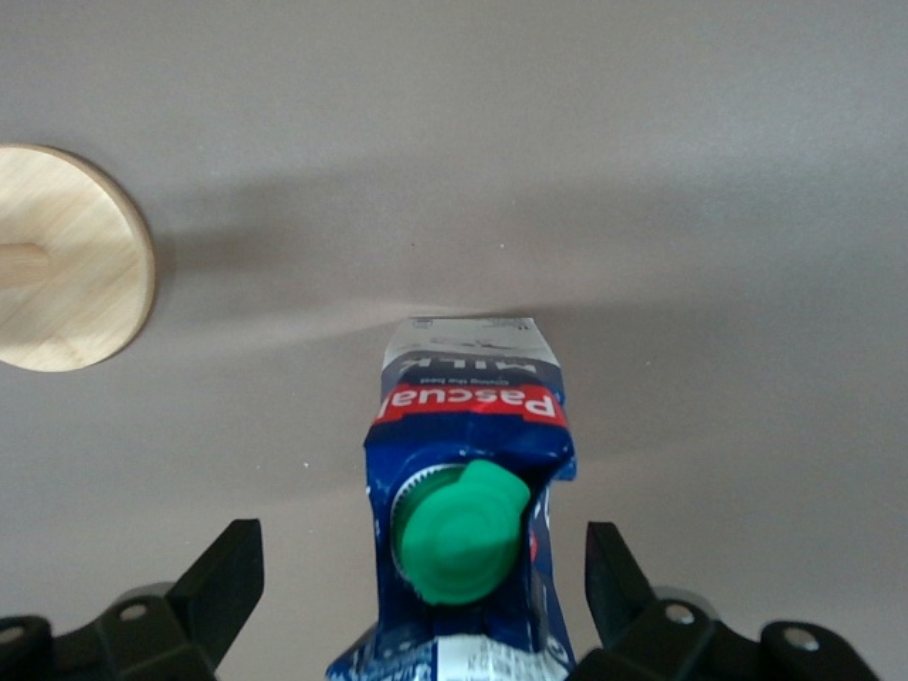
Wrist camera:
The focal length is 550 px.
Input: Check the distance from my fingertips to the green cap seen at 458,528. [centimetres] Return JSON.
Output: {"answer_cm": 3.6}
